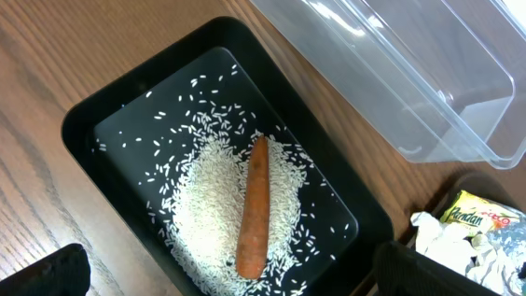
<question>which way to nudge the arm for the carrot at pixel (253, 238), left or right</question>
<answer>Right</answer>
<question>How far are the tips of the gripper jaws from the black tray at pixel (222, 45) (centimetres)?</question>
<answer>25.1 centimetres</answer>
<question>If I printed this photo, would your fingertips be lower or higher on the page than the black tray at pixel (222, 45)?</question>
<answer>Lower</answer>
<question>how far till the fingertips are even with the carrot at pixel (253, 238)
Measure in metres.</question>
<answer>0.133 metres</answer>
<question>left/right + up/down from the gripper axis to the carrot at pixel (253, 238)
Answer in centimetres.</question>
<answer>2.1 centimetres right and 11.2 centimetres down</answer>
